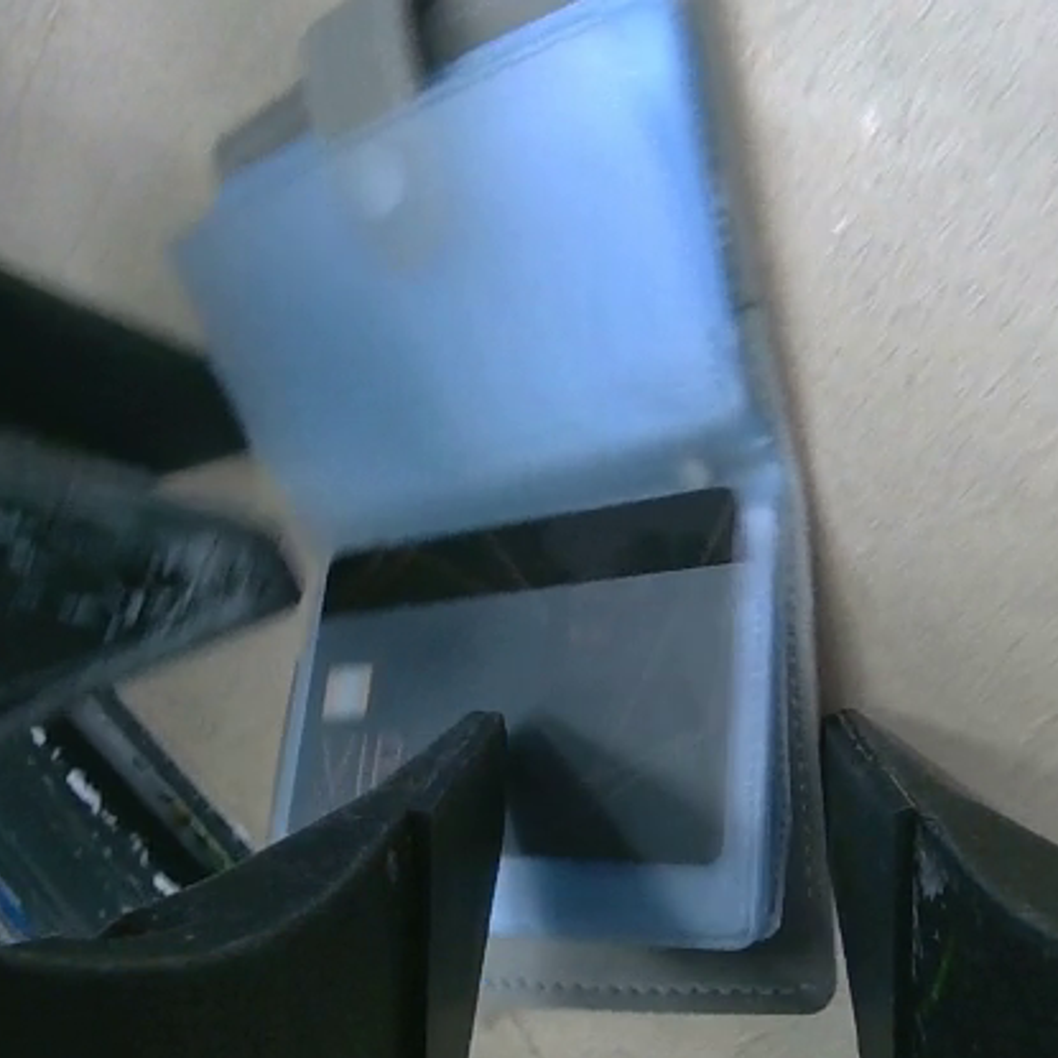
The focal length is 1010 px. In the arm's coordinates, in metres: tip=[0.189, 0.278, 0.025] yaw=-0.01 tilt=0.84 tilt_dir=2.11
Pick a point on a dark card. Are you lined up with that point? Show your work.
Dark card: pixel (564, 692)
Spot straight below the gripper: (661, 731)
Error right in the image ≈ -0.015 m
Error up in the image ≈ 0.006 m
Image right, in the arm's axes = (cos(yaw), sin(yaw)) = (cos(-0.01), sin(-0.01)) = (1.000, -0.010)
Image up, in the arm's axes = (-sin(yaw), cos(yaw)) = (0.010, 1.000)
Move = error right × image right + error up × image up = -0.015 × (1.000, -0.010) + 0.006 × (0.010, 1.000) = (-0.015, 0.006) m
Goal = tip + move = (0.189, 0.278) + (-0.015, 0.006) = (0.174, 0.284) m
Length of the move = √((-0.015)² + 0.006²) = 0.016 m
Lined up (within 0.02 m)? 0.016 < 0.02, so yes
